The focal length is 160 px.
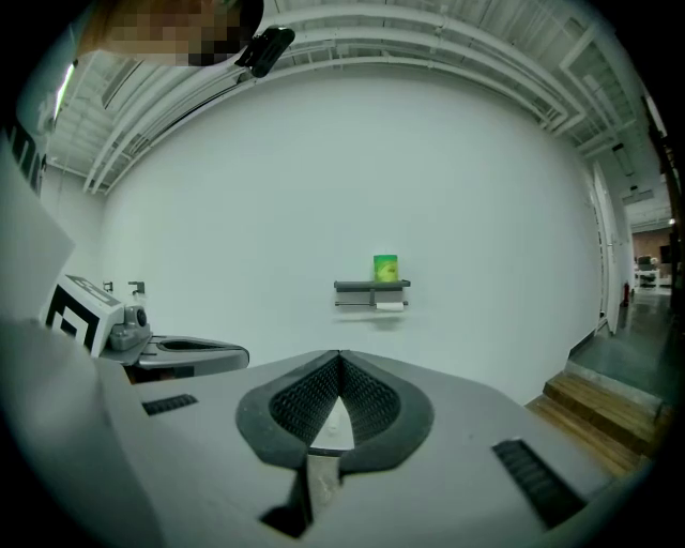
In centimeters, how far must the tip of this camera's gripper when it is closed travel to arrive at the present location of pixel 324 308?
57.9

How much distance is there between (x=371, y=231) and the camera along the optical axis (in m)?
0.668

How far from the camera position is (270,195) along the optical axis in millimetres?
703

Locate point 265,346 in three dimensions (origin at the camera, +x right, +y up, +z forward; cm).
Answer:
(-36.0, -36.5, 68.7)

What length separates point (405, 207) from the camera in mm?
662

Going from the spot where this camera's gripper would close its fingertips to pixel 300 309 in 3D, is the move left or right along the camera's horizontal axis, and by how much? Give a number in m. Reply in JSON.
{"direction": "left", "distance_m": 0.173}

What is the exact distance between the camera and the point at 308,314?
0.675 meters

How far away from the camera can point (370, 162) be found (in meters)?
0.678

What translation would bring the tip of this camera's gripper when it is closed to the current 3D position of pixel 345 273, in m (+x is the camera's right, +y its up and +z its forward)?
(0.022, 0.038, 0.564)

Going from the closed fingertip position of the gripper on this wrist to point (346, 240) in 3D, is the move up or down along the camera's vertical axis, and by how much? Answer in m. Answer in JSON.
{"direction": "up", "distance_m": 0.178}

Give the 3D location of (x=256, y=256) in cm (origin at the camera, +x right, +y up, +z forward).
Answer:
(-39.7, 6.2, 70.0)

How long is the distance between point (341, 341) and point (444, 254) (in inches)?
23.30

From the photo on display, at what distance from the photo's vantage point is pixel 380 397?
0.065 metres

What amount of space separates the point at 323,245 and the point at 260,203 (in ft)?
1.264

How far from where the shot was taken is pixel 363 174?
67.8 centimetres

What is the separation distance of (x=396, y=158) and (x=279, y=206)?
60.4 cm

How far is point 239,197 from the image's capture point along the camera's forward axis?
2.347ft

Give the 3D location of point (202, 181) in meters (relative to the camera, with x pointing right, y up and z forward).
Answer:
(-0.856, 0.546, 0.738)

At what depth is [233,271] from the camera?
27.94 inches

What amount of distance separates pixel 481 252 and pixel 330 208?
2.423 feet

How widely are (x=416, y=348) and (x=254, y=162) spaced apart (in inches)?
48.50

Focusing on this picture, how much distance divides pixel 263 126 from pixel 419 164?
35.71 inches
